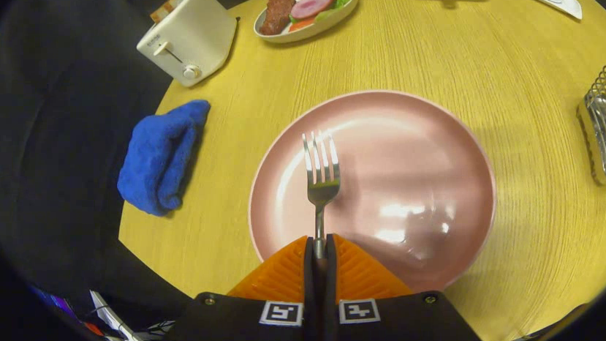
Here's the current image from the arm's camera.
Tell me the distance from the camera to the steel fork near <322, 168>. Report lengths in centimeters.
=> 17.7 cm
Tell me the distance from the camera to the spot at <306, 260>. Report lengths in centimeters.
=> 11.9 cm
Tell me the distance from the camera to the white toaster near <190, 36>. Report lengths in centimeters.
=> 30.1 cm
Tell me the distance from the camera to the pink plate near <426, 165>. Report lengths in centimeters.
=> 16.9 cm
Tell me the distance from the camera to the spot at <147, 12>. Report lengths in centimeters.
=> 55.8 cm
